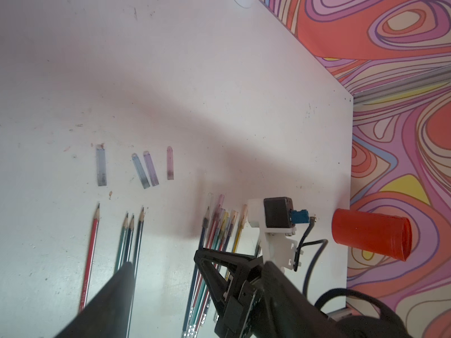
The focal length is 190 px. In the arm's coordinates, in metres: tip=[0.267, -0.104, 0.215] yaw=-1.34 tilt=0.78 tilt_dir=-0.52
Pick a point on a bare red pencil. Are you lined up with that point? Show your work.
Bare red pencil: at (96, 217)
Going straight down, the gripper lands at: (116, 215)
Error right in the picture: about -0.026 m
Error up in the picture: about 0.000 m
Picture right, in the arm's axes = (cos(yaw), sin(yaw)) = (cos(-1.34), sin(-1.34)) = (0.229, -0.973)
Picture up, in the arm's axes = (-sin(yaw), cos(yaw)) = (0.973, 0.229)
Move = error right * picture right + error up * picture up = -0.026 * (0.229, -0.973) + 0.000 * (0.973, 0.229) = (-0.006, 0.025) m
Goal = tip + move = (0.267, -0.104) + (-0.006, 0.025) = (0.261, -0.079) m
Distance to move = sqrt((-0.006)^2 + 0.025^2) = 0.026 m
Lined up (within 0.02 m)? 0.026 >= 0.02, so no
